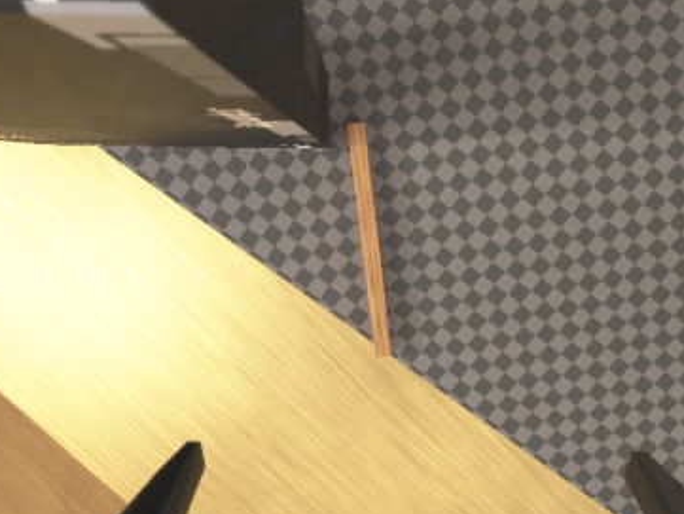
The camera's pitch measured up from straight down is 9°.
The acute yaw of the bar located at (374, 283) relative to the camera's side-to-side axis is 83°.
